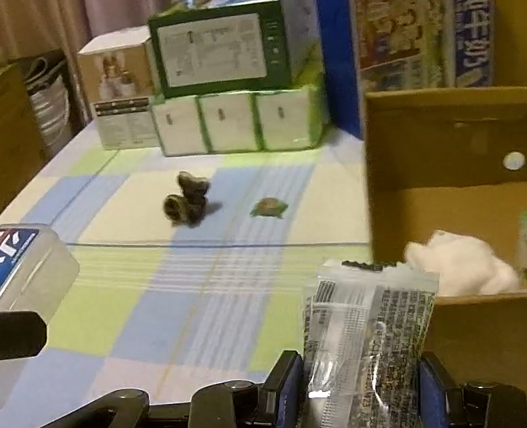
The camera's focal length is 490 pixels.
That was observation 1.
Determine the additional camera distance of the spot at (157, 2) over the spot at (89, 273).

About 1085 mm.

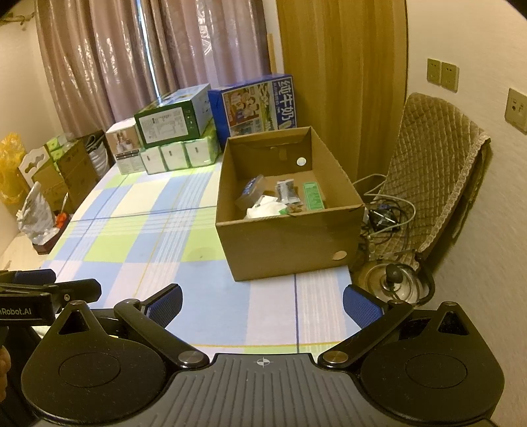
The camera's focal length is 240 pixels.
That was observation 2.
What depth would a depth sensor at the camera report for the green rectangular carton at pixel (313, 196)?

About 476 mm.

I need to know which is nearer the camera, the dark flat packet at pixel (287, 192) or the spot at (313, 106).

The dark flat packet at pixel (287, 192).

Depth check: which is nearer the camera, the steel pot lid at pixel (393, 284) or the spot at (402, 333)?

The spot at (402, 333).

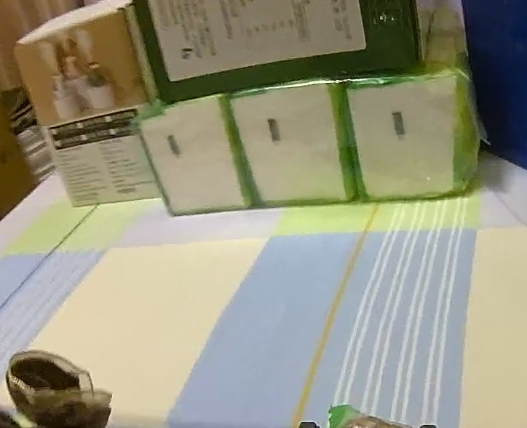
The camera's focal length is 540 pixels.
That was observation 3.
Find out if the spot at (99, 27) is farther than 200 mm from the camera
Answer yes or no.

Yes.

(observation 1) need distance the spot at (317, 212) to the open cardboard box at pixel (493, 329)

About 345 mm.

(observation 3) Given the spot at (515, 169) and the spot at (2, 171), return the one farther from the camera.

The spot at (2, 171).

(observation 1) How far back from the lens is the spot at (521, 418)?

About 73 mm.

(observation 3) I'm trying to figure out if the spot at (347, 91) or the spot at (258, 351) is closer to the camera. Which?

The spot at (258, 351).

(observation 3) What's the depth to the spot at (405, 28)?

About 338 mm.

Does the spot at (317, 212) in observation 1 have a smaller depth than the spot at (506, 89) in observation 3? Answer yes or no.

No.

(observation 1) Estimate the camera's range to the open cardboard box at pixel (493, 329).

About 266 mm.

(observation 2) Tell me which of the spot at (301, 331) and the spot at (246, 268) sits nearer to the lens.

The spot at (301, 331).

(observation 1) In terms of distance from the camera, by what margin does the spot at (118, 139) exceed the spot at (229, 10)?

About 199 mm.

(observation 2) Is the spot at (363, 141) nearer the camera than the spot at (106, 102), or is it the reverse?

The spot at (363, 141).

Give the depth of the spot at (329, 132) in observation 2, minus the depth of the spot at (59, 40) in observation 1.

-881 mm.

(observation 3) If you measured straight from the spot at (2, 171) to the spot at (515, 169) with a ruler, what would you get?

About 1236 mm.

